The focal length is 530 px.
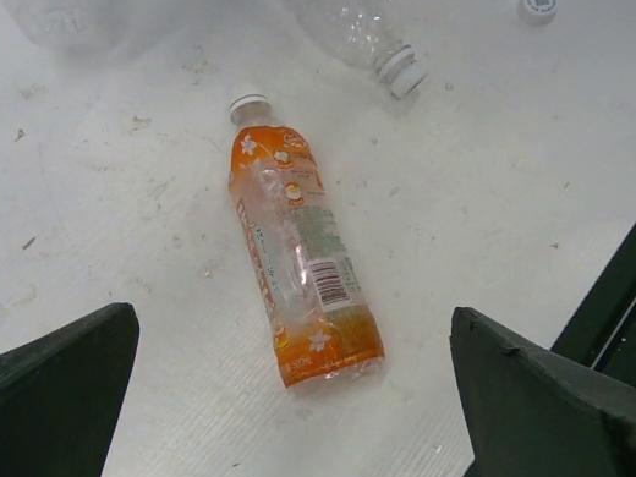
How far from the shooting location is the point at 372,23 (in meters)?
0.444

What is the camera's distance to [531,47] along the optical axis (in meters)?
0.443

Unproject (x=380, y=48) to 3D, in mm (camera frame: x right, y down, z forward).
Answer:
(50, -151, 427)

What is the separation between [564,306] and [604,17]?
0.254 m

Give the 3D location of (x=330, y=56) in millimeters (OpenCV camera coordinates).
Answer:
(11, -149, 440)

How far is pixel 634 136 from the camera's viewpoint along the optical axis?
1.375 feet

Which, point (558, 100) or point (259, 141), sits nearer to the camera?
point (259, 141)

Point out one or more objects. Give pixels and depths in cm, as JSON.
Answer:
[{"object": "orange bottle", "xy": [303, 269], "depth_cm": 32.5}, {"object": "whitish cap", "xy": [403, 69], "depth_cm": 40.9}]

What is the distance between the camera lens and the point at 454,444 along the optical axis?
35.1cm

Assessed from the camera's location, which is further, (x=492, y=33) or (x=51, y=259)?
(x=492, y=33)

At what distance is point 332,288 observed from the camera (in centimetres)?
32.3

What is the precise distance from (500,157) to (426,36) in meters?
0.122

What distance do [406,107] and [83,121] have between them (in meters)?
0.259

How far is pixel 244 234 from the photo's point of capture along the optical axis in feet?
1.294

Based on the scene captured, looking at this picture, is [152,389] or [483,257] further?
[483,257]

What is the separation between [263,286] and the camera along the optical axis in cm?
34.0

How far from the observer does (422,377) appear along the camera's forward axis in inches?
14.33

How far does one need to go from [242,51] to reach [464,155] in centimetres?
20.0
